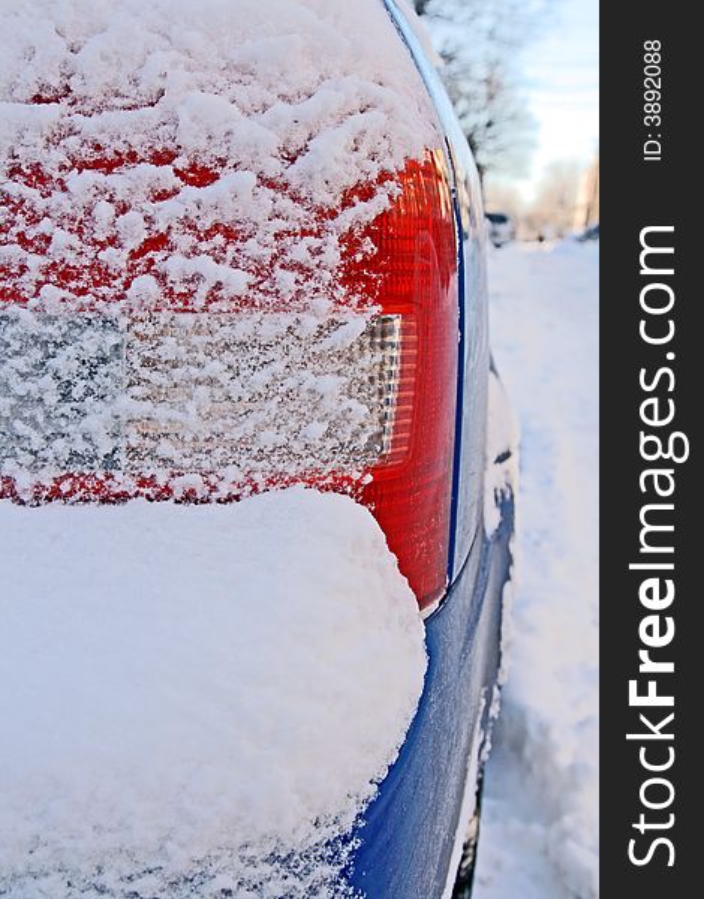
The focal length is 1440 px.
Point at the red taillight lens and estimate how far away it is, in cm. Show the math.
Pixel: (421, 373)
Opposite edges: (421, 603), (435, 153)
Size in pixels = sqrt((435 - 421)^2 + (603 - 153)^2) = 450 px
True size ≈ 26.0 cm
Depth = focal length * true size / size in pixels = 1440 * 26.0 / 450 = 83.2 cm
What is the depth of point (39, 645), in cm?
76.5
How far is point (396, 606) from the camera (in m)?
0.808
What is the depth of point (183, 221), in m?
0.789
